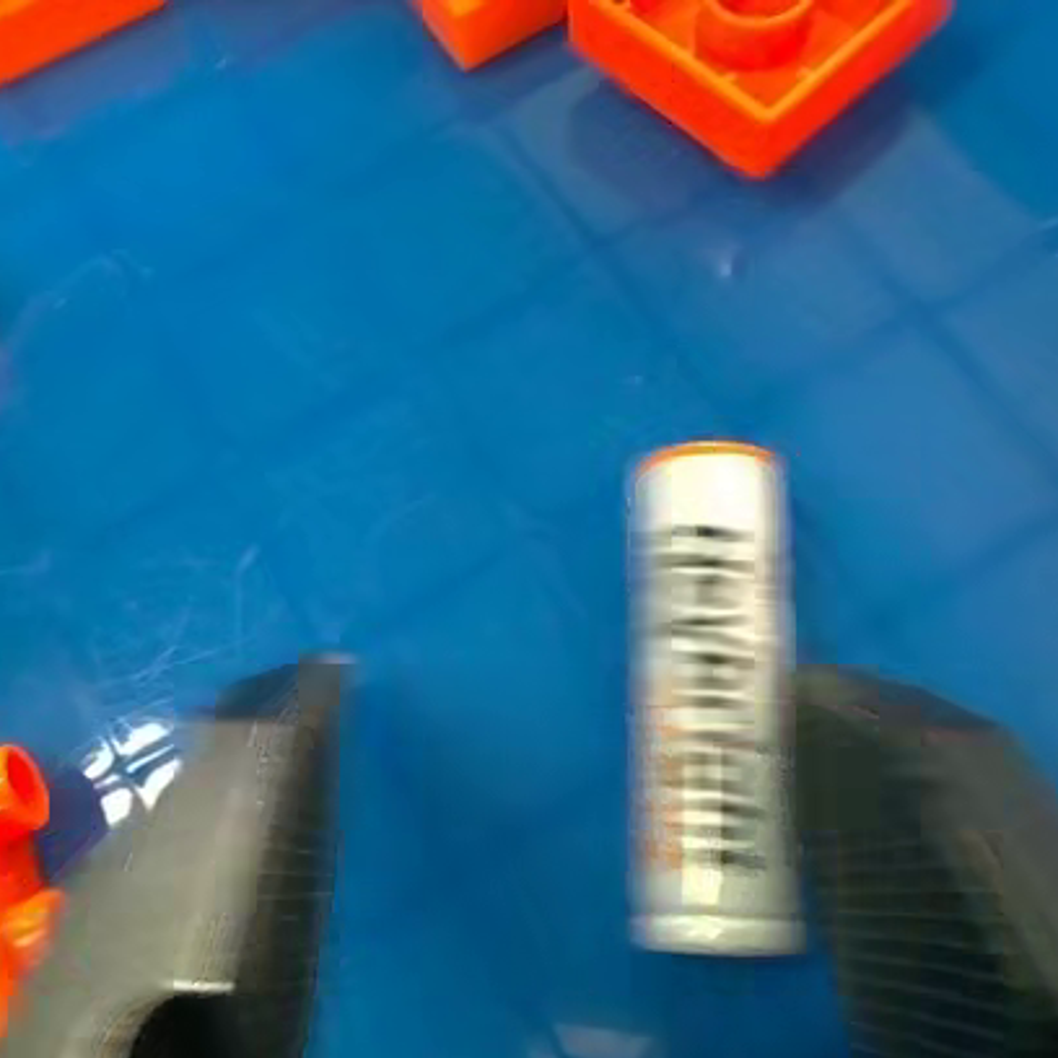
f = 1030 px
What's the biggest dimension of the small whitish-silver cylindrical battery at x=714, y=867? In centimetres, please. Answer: 5.1cm
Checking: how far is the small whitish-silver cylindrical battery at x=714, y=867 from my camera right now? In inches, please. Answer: 3.7in
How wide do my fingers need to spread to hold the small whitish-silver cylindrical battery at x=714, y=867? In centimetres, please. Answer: 1.4cm
